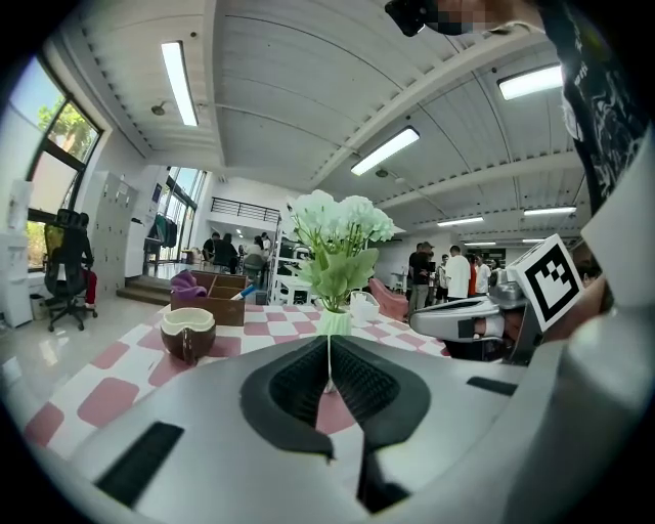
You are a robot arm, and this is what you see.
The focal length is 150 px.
With the vase located at (x=335, y=322) set to zero depth, the spot at (x=392, y=311) sits at 2.10 metres.
In this image, the depth of the flowers located at (x=339, y=220) is roughly 0.18 metres.
Of the spot at (x=219, y=209) and the spot at (x=295, y=169), nearest the camera position is the spot at (x=295, y=169).
The camera sees the spot at (x=241, y=165) at a depth of 2.61 metres.
The straight-line distance between the spot at (x=241, y=165) and the vase located at (x=335, y=322) is 3.62 metres.
